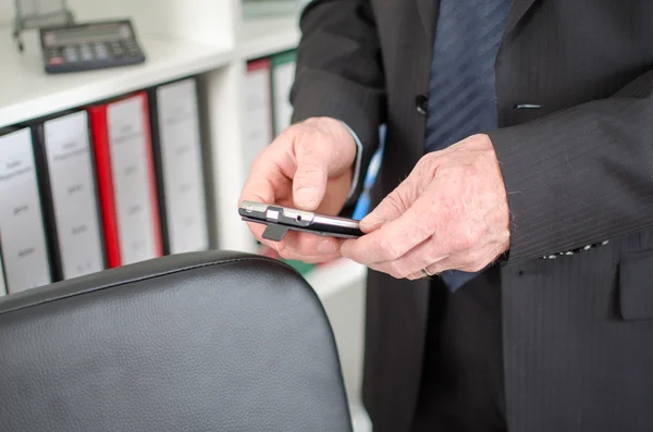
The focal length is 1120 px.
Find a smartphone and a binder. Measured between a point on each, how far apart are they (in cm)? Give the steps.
Smartphone: at (296, 221), depth ≈ 119.7 cm
Binder: at (180, 167), depth ≈ 168.9 cm
Offset across the image ≈ 20.5 cm
Depth offset = 168.9 - 119.7 = 49.2 cm
Straight-line distance = √(offset across the image² + depth offset²) = √(20.5² + 49.2²) = 53.3 cm
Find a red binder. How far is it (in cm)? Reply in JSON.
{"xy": [125, 179], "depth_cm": 160.4}
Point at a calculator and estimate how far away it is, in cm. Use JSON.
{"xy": [89, 46], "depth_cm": 158.0}
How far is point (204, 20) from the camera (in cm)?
167.2
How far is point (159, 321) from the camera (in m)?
1.090
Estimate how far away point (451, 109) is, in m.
1.396
